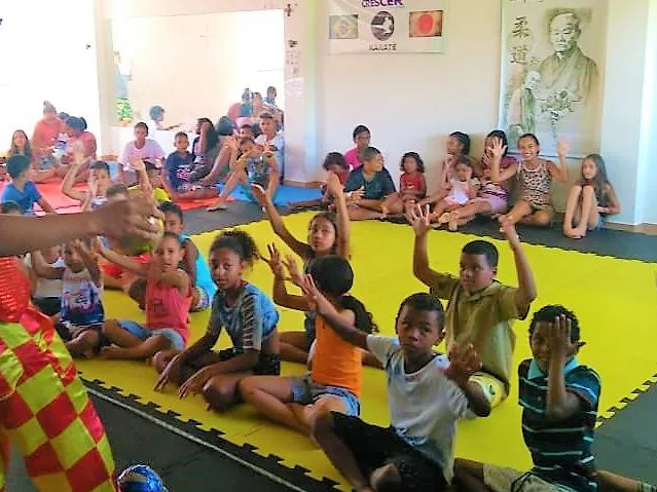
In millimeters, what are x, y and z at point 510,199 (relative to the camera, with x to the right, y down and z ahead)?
(1935, -492, 8902)

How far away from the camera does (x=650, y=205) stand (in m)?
8.23

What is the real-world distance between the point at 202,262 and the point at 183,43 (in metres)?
8.11

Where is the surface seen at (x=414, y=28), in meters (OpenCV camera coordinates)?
(1.00, -2.52, 9.66)

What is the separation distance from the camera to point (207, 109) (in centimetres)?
1338

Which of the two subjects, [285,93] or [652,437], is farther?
[285,93]

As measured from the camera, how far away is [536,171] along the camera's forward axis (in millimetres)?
8580

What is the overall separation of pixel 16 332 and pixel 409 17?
8.33 meters

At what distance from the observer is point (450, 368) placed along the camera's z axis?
110 inches

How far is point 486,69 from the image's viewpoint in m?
9.12

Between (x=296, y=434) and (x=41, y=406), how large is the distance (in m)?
1.91

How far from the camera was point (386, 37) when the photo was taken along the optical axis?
998cm

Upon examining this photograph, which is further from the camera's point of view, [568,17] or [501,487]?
[568,17]

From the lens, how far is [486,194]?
346 inches

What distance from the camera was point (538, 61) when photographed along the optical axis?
8.69 m

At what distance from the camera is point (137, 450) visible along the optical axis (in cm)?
370

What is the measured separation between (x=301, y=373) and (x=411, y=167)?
5.07 m

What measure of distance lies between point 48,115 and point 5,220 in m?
11.8

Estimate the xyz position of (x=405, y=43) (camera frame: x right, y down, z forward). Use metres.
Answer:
(0.90, -2.37, 9.78)

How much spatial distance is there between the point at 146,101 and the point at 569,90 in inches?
305

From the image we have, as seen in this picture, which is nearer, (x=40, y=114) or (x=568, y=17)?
(x=568, y=17)

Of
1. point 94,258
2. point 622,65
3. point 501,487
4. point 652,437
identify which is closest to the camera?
point 501,487

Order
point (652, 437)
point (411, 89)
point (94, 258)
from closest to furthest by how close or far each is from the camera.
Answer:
1. point (652, 437)
2. point (94, 258)
3. point (411, 89)
